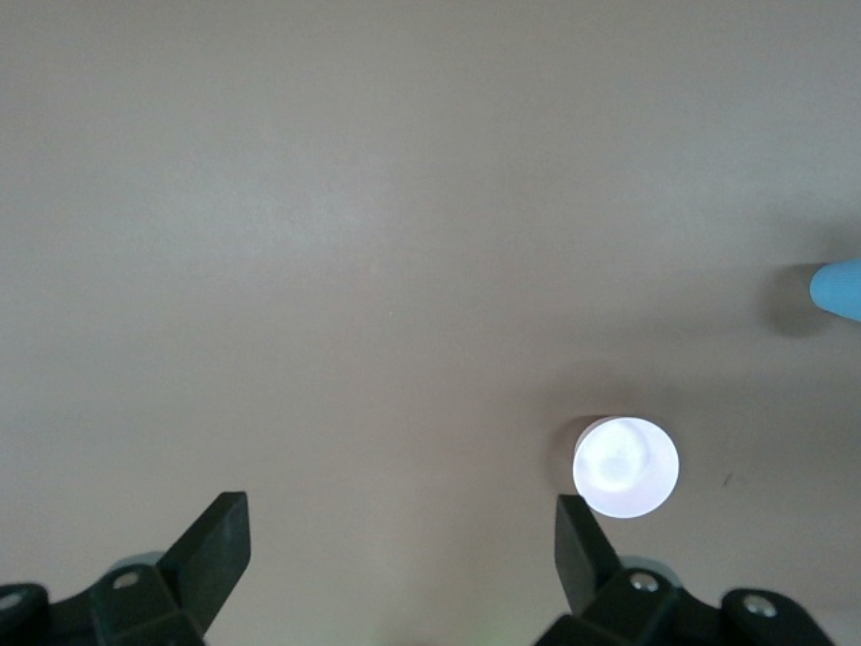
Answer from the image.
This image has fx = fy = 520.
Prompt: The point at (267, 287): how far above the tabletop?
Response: 0.0 centimetres

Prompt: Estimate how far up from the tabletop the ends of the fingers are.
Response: 45.8 centimetres

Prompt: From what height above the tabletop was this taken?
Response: 61.2 centimetres

